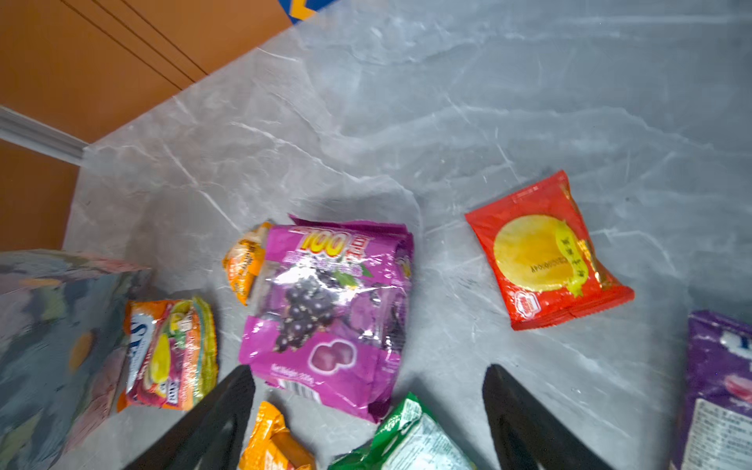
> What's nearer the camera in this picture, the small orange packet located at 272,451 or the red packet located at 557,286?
red packet
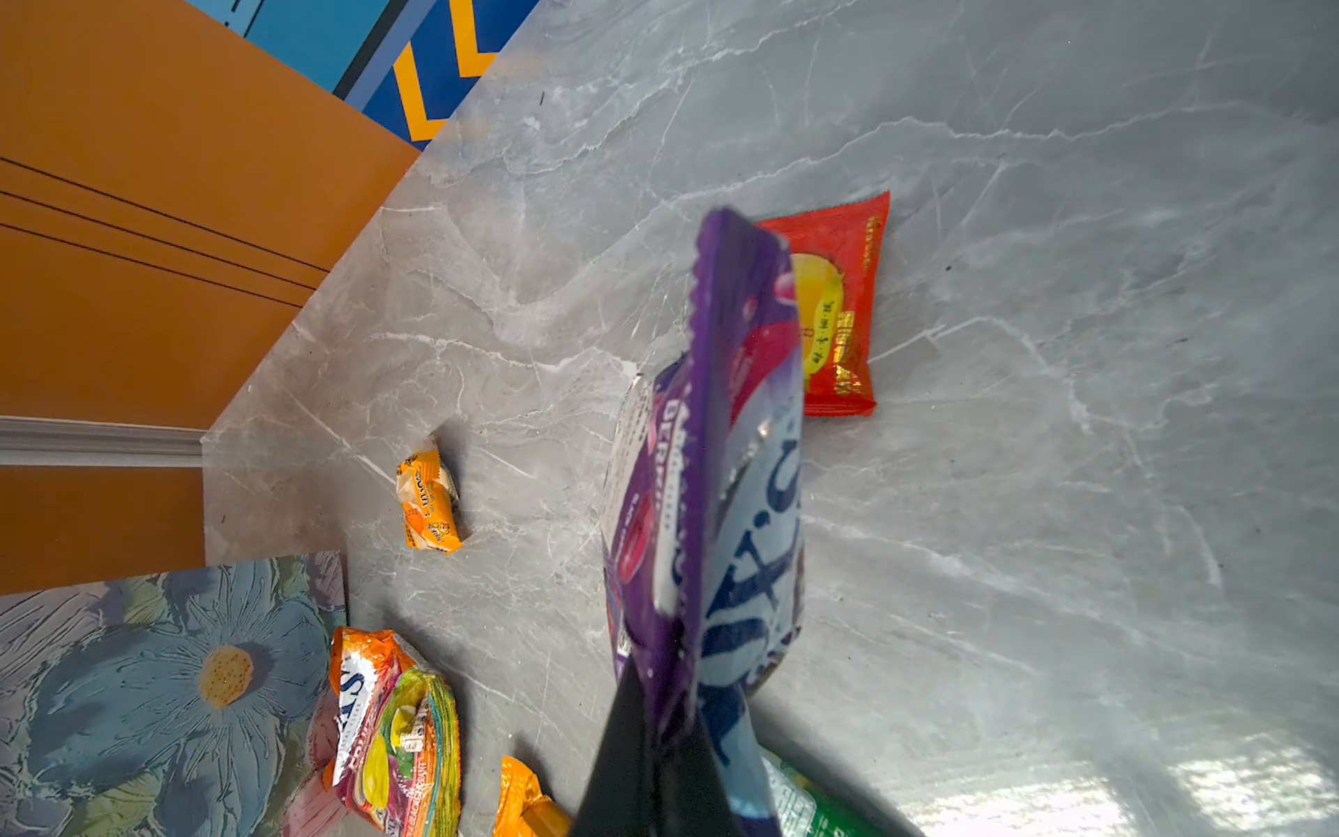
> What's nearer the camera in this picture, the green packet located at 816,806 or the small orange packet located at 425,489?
green packet
